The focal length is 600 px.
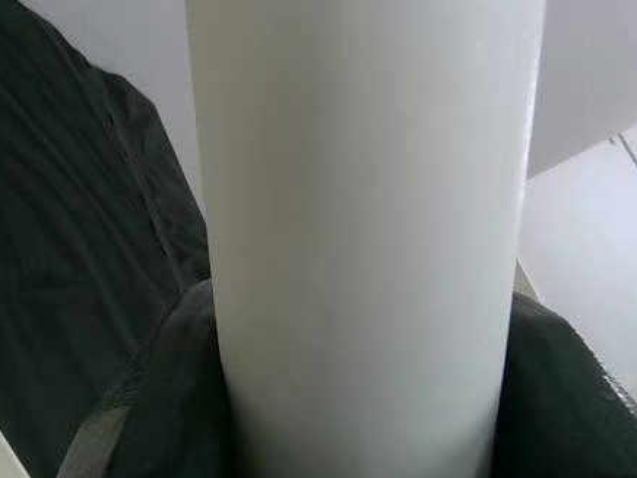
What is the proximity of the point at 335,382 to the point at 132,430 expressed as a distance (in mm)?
21

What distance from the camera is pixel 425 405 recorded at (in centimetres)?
6.1

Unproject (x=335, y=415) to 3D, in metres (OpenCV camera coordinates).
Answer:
(0.002, 0.018, 0.061)

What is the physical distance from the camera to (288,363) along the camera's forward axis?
0.199 ft

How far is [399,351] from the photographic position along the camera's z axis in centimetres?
5.9

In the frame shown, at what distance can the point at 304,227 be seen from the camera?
0.056 meters

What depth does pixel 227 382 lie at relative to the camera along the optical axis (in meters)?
0.067

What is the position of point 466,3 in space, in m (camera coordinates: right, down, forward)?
(0.013, -0.021, 0.055)

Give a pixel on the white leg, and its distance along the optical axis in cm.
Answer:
(364, 241), 5.6 cm

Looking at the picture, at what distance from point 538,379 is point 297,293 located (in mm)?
28

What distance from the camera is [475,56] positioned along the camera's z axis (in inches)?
2.21

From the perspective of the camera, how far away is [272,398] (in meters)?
0.063

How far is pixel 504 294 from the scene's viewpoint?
6.4 cm
